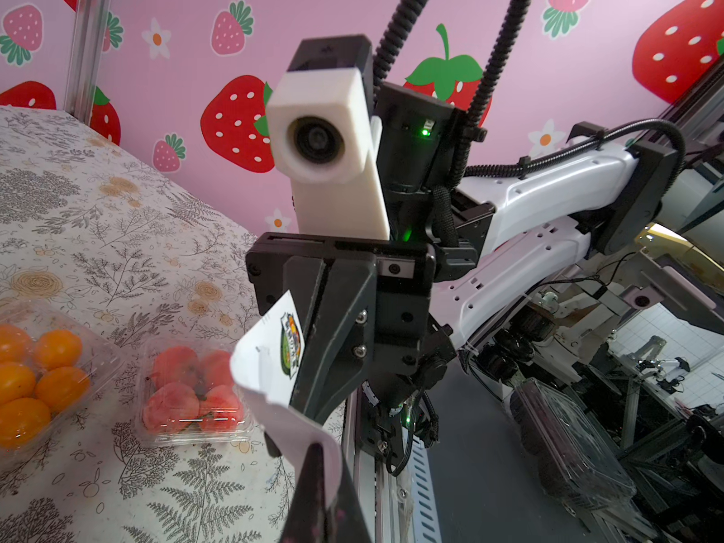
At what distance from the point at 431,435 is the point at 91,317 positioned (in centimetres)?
43.9

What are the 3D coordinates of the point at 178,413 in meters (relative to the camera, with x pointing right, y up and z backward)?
(-0.149, -0.108, -0.227)

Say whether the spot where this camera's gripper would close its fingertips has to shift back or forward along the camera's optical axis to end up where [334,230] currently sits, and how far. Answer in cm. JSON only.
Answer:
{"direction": "forward", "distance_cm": 6.5}

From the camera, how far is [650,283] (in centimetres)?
61.5

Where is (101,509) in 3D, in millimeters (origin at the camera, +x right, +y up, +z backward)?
(-181, -155, -186)

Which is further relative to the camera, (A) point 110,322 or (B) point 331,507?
(A) point 110,322

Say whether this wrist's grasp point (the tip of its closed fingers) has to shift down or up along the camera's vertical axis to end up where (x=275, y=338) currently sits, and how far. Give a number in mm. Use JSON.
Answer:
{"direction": "up", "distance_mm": 33}

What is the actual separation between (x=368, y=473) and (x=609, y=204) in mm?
382

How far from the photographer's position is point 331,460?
77mm

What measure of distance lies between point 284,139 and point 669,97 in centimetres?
71.6

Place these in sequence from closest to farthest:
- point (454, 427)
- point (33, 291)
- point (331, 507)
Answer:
point (331, 507) < point (33, 291) < point (454, 427)

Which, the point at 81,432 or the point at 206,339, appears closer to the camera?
the point at 81,432

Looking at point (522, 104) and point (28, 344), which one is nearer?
point (28, 344)

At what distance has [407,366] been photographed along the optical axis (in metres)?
0.162

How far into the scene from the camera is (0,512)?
0.157m

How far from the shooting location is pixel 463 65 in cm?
54.5

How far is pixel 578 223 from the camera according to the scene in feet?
1.255

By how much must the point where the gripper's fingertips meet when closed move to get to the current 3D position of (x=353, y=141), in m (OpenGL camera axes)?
(0.007, 0.095, -0.015)

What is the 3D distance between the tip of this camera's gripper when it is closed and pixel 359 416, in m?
0.312

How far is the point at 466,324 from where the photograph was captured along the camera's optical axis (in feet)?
1.195

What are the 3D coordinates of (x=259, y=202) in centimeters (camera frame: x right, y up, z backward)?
(-23.2, 14.4, -66.1)

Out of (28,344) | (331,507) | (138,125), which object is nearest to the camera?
(331,507)

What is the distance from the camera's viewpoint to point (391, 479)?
34.9 centimetres

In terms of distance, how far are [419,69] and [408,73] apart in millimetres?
19

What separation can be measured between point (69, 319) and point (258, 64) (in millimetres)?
528

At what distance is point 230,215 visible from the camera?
0.675m

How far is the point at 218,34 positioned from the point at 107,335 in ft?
1.827
